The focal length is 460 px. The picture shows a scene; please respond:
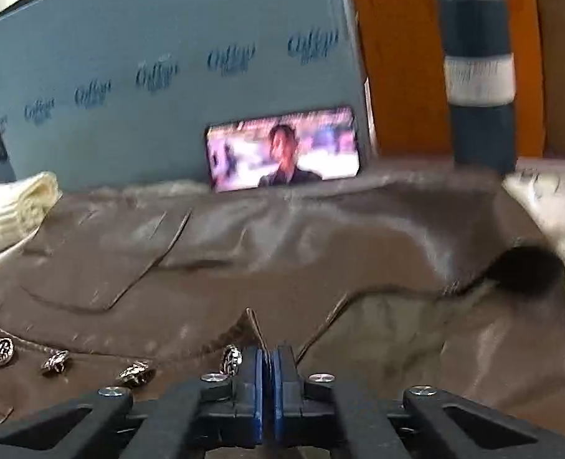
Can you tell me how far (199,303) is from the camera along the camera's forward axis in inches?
11.51

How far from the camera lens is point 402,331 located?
230mm

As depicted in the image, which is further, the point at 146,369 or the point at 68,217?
the point at 68,217

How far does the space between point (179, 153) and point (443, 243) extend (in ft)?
1.14

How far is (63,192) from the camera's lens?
57.8 cm

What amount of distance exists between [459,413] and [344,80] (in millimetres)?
438

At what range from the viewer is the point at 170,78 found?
49.3 cm

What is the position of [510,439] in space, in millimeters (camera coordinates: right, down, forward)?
(41, 36, 69)

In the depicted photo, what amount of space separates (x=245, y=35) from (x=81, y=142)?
0.814 feet

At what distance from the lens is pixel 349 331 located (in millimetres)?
237

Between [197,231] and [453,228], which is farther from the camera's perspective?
[197,231]

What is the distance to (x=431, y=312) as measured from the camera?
0.24m

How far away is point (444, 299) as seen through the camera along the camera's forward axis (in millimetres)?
243

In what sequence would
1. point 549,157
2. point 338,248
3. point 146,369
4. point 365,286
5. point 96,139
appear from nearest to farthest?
point 146,369, point 365,286, point 338,248, point 549,157, point 96,139

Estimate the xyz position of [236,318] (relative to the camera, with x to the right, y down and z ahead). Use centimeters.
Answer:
(-2.7, 5.2, 26.6)

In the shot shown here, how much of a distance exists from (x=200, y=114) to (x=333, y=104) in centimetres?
14.8

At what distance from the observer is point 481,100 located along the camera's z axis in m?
0.39
